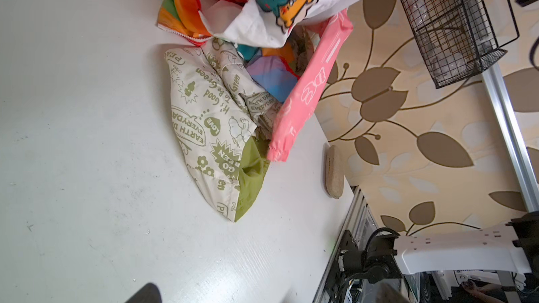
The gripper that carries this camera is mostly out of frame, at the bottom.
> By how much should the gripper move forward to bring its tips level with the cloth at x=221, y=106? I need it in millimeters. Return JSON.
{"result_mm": 325}
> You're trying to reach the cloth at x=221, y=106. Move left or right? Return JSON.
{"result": "left"}
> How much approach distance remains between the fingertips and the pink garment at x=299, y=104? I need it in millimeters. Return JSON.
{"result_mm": 335}
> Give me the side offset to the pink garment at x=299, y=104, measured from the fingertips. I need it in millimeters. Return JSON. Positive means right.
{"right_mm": 58}
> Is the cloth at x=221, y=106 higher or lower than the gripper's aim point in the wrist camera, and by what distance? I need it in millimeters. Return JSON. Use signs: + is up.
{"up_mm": 3}
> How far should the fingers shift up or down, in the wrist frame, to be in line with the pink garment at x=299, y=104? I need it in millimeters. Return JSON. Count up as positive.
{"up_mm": 3}
